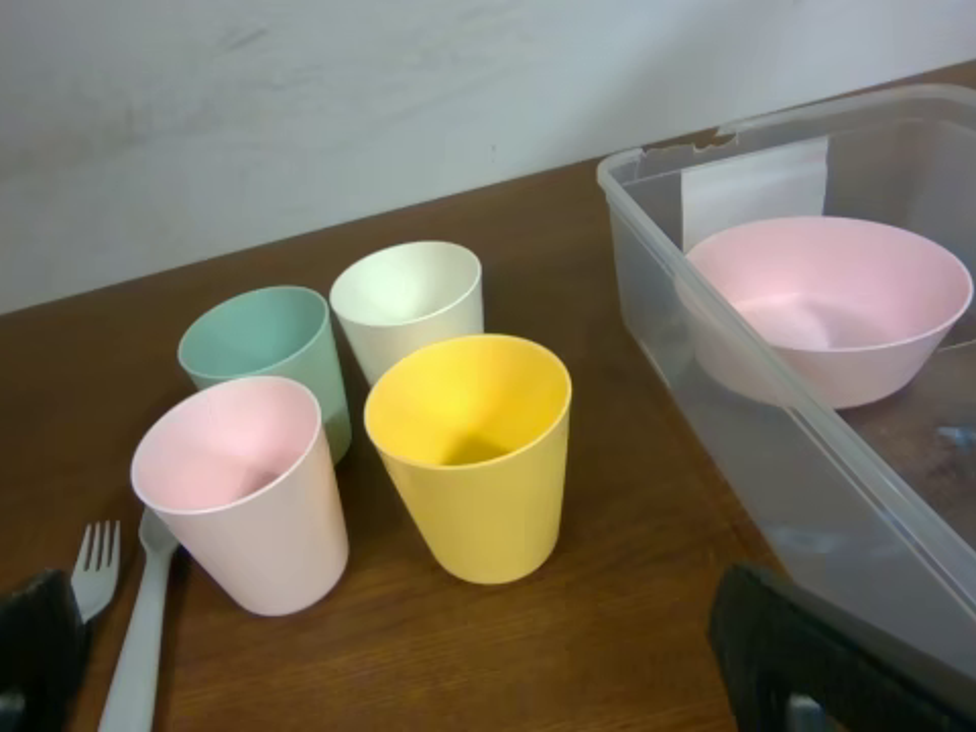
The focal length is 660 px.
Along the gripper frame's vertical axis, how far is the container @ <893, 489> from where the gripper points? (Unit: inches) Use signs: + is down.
1.3

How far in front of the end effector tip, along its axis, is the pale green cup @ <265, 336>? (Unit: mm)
266

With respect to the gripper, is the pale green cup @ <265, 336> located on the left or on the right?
left

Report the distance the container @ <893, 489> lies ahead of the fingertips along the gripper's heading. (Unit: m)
0.073

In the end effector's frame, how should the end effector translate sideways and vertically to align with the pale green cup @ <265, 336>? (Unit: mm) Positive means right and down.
[-78, 74]

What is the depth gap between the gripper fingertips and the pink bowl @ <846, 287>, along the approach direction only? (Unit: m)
0.266

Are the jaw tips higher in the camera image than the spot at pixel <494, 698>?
yes

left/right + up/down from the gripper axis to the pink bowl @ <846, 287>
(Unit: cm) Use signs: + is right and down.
[23.7, 4.4]

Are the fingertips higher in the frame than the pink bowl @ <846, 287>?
no

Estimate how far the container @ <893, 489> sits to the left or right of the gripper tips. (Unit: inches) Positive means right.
5.2

